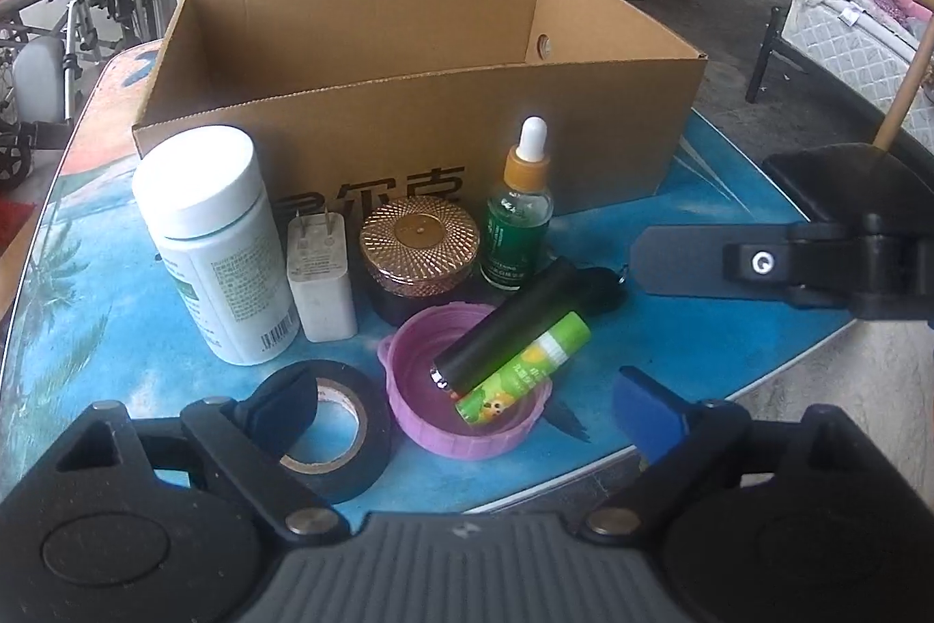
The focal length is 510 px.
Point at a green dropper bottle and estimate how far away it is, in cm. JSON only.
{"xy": [518, 225], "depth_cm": 24.9}
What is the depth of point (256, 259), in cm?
19.7
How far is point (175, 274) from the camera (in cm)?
18.7
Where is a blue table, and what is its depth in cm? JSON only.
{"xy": [105, 307], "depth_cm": 25.2}
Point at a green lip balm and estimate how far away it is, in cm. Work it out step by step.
Position in the image: (521, 369)
Endpoints: (464, 419), (584, 324)
Size in the image = √((584 - 464)² + (419 - 324)²) = 153 px
True size ≈ 6.6 cm
Distance = focal length × true size / size in the image = 510 × 6.6 / 153 = 22.0 cm
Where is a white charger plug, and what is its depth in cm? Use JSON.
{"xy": [320, 280], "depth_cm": 21.9}
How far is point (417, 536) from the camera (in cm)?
5.7
